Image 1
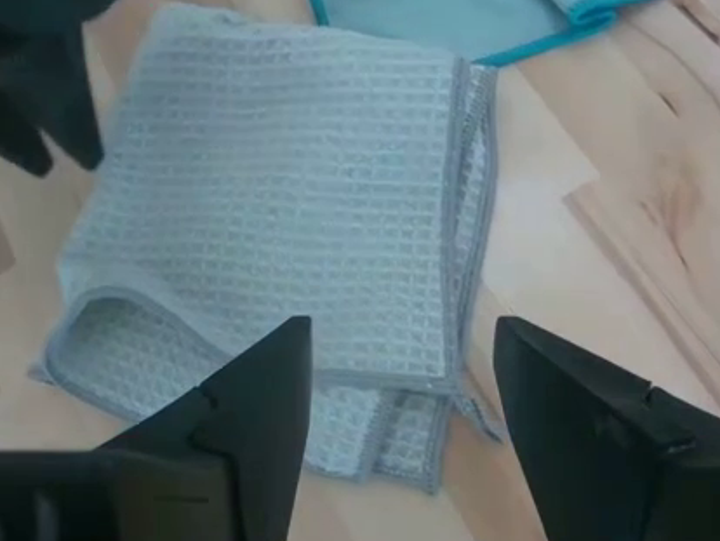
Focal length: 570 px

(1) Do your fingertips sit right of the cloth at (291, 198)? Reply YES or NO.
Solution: YES
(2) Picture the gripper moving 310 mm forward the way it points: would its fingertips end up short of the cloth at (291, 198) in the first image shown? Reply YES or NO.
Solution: NO
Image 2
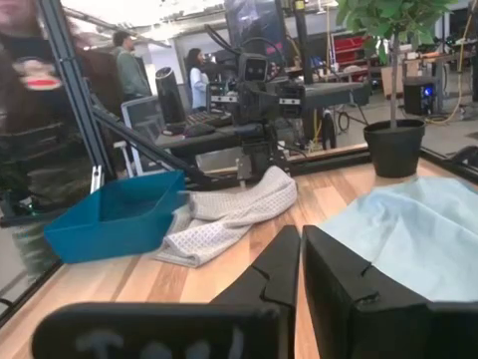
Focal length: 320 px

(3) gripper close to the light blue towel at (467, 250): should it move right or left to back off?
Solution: left
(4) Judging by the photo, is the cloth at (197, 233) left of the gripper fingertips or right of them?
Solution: left
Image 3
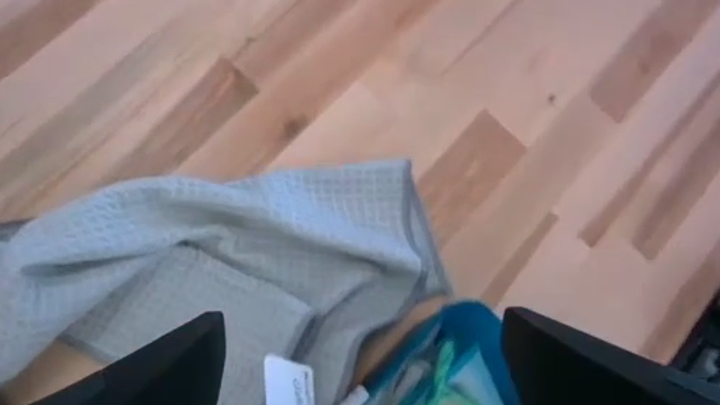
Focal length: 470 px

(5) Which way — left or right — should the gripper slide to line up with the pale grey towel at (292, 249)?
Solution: left
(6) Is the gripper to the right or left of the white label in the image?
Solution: right
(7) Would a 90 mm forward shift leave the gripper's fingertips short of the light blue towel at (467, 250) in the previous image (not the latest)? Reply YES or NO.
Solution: YES
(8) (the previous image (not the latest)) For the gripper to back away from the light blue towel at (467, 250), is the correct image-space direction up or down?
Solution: up
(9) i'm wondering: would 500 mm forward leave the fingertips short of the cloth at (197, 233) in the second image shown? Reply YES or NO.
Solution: NO
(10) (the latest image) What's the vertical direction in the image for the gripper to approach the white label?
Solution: down
